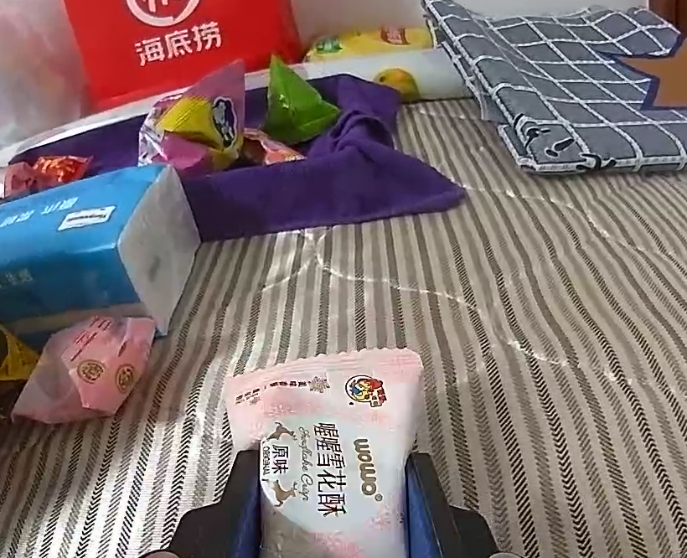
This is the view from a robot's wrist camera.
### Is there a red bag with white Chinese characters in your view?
Yes, there is a red bag with white Chinese characters at the back.

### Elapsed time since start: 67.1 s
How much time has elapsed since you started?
67.1 seconds have elapsed since the start.

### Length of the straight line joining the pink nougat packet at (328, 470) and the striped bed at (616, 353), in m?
0.131

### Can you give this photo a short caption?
Gripper holding a wrapped snack

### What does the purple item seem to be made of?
Soft fabric, like a towel

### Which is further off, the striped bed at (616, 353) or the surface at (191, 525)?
striped bed at (616, 353)

